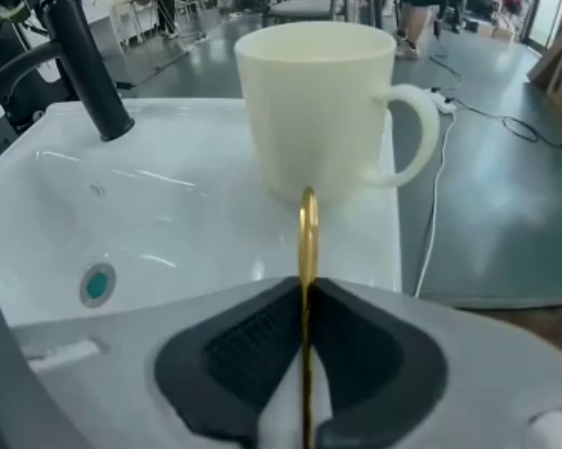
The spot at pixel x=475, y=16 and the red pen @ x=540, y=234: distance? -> This photo doesn't show any red pen.
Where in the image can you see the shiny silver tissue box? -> There isn't a shiny silver tissue box in this view.
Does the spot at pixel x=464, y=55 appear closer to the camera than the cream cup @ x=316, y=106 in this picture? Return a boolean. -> false
